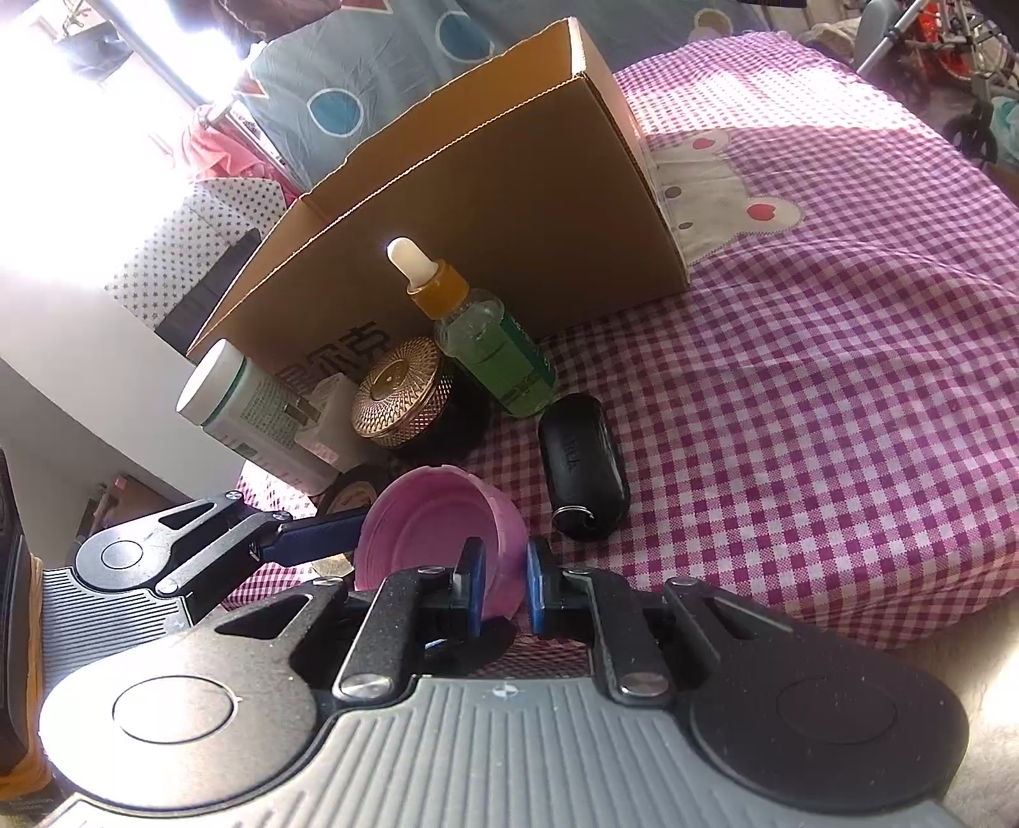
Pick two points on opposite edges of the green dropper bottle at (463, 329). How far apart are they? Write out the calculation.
True size ≈ 2.9 cm
Edge pixels: (443, 351), (495, 296)
Apparent size = sqrt((495 - 443)^2 + (351 - 296)^2) = 76 px
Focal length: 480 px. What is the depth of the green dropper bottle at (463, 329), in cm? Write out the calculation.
Distance from the camera = focal length * true size / apparent size = 480 * 2.9 / 76 = 18.3 cm
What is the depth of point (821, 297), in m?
0.152
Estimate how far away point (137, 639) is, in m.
0.100
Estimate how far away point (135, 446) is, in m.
0.746
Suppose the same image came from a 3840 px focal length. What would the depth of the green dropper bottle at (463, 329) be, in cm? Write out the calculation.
Distance from the camera = focal length * true size / apparent size = 3840 * 2.9 / 76 = 146.5 cm
